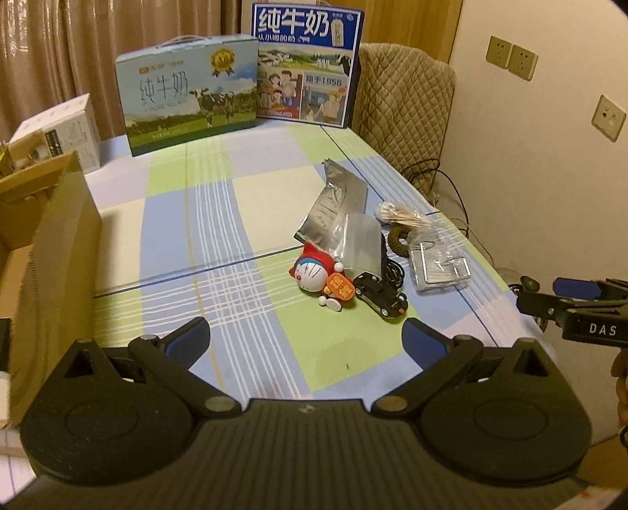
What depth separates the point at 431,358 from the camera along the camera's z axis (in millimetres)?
101

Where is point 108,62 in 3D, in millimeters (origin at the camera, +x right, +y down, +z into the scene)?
(-922, -867, 921)

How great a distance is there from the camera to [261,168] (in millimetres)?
483

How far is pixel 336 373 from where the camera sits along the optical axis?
0.259 metres

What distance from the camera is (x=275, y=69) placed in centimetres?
53.5

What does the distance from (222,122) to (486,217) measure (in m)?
0.830

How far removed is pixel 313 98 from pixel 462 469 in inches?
25.64

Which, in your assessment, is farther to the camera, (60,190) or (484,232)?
(484,232)

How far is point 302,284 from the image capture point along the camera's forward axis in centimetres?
30.2

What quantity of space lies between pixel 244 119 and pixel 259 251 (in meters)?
0.350

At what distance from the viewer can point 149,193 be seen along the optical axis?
416mm

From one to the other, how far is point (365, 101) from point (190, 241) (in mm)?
587

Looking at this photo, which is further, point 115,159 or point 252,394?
point 115,159

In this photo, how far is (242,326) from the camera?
0.937 ft

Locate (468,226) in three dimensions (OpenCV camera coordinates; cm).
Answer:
(56.6, -7.9, 91.5)

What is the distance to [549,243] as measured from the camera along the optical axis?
0.622 meters

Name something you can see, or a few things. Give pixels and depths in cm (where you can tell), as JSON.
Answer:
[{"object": "silver foil bag", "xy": [334, 207], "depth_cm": 35.0}, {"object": "Doraemon toy", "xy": [316, 276], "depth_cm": 29.5}, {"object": "white box", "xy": [59, 130]}, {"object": "open cardboard box", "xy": [51, 251]}, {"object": "black toy car", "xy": [382, 297], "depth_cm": 30.1}]

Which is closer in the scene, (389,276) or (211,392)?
(211,392)
